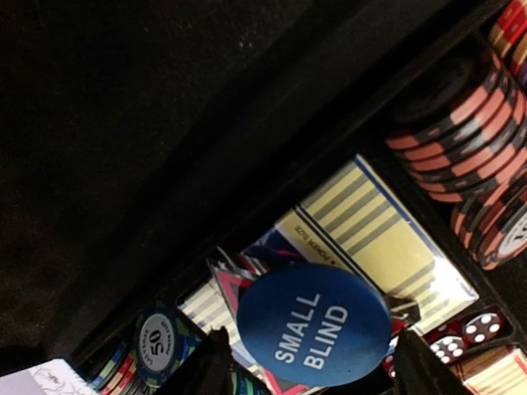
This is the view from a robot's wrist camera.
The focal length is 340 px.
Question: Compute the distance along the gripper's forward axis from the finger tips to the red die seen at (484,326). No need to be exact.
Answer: 1 centimeter

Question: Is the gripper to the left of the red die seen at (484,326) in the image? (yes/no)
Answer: yes

